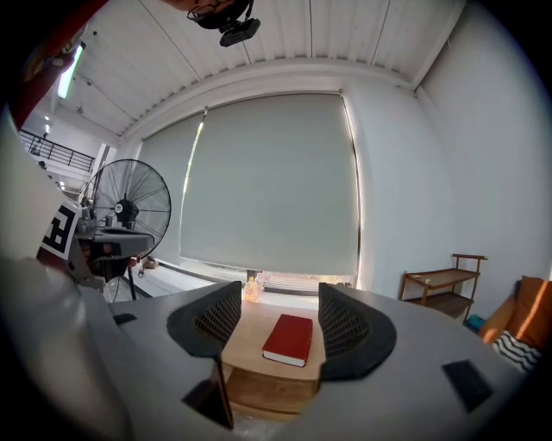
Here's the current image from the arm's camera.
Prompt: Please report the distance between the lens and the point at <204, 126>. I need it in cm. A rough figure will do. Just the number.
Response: 134

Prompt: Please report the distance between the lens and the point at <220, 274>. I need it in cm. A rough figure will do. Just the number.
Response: 125

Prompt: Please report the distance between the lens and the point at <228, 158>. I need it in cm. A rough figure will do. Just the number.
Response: 121

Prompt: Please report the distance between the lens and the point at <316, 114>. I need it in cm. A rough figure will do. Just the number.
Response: 112

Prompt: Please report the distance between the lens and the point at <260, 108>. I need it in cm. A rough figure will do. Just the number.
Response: 123

